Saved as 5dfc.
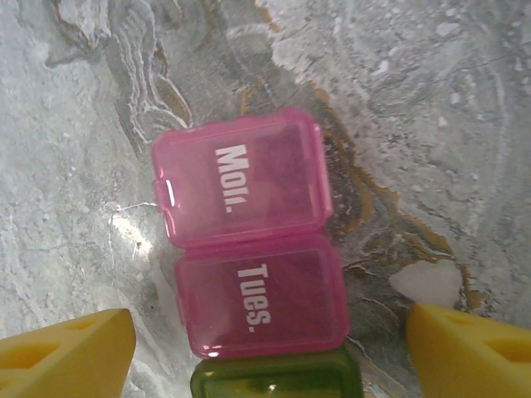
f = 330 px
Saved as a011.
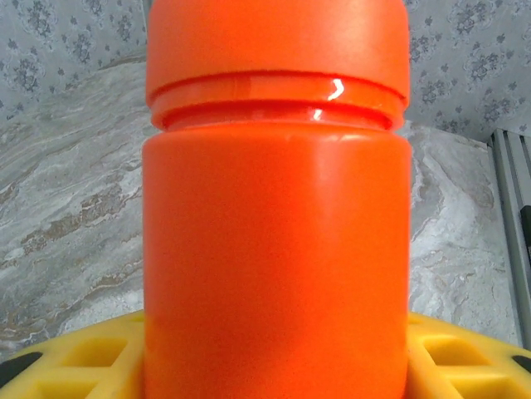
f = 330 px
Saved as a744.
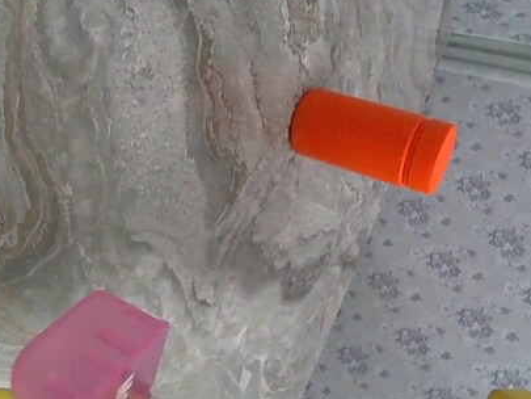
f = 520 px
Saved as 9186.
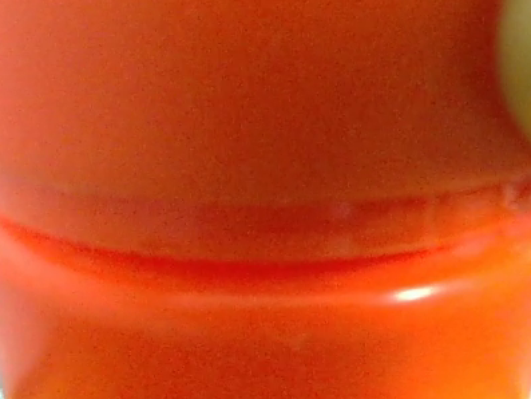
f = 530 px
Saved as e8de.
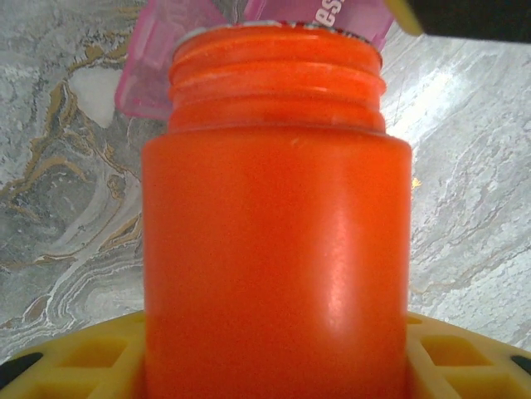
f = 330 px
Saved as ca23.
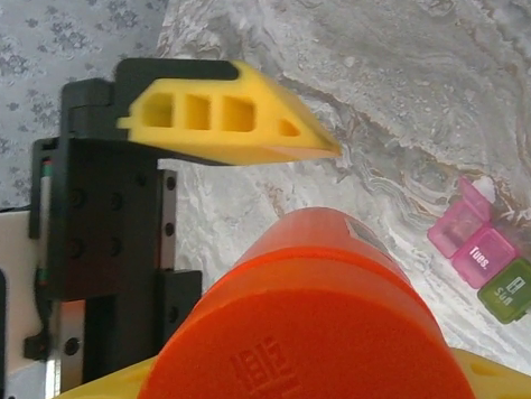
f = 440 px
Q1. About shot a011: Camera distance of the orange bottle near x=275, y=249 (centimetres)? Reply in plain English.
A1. The orange bottle near x=275, y=249 sits about 4.6 cm away.

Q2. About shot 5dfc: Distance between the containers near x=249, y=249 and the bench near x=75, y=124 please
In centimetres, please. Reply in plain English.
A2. About 7.2 cm, straight-line.

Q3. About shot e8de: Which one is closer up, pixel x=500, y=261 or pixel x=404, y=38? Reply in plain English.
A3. Pixel x=404, y=38, it seems.

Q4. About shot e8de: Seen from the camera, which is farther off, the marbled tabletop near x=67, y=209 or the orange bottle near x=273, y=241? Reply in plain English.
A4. The marbled tabletop is deeper.

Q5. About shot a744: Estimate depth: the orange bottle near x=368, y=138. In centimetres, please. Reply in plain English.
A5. About 36.2 cm.

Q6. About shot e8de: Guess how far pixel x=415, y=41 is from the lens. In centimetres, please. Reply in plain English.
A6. 12.0 cm from the camera.

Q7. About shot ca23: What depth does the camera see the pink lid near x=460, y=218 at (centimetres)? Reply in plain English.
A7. Roughly 31.5 cm.

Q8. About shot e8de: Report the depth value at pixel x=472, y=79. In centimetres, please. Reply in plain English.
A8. Maybe 12.7 cm.

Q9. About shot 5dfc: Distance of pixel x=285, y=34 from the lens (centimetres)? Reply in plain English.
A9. 9.1 cm, roughly.

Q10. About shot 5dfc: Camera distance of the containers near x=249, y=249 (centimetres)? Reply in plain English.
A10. Close to 7.6 cm.

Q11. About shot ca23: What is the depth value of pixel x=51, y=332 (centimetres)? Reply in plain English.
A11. It's 14.9 cm away.

